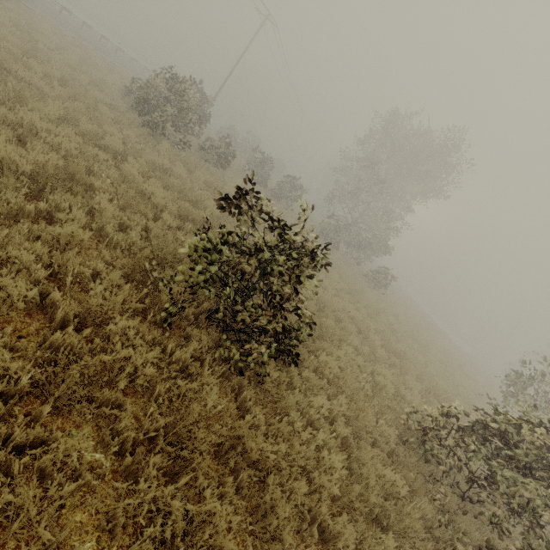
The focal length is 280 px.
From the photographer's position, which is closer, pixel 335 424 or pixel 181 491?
pixel 181 491

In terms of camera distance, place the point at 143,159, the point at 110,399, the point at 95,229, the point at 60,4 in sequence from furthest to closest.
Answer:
the point at 60,4 > the point at 143,159 > the point at 95,229 > the point at 110,399

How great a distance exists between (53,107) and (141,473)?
8955mm

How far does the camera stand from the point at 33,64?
9.01 meters

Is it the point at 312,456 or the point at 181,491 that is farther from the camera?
the point at 312,456

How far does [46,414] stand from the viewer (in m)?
2.84

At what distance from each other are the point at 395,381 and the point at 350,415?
3.82 m

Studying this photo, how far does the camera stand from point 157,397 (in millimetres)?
3668

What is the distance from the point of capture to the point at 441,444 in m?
6.30

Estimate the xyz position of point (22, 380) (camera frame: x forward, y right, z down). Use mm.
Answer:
(2602, -2386, 996)

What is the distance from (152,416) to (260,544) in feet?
6.33

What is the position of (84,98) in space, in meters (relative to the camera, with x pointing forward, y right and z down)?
(9.66, -6.68, -6.20)

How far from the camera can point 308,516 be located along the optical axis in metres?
3.68

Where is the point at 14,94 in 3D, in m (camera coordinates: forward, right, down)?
(6.99, -6.63, -4.60)

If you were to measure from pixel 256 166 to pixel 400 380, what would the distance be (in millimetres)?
20858

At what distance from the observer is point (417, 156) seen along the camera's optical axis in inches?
947

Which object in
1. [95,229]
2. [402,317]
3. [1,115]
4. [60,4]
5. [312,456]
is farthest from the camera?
[60,4]

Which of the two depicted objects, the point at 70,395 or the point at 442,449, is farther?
the point at 442,449

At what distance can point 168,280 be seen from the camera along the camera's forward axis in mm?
5535

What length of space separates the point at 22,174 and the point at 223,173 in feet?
43.3

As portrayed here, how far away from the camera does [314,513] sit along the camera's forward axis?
3789 millimetres

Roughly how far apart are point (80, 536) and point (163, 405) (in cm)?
121
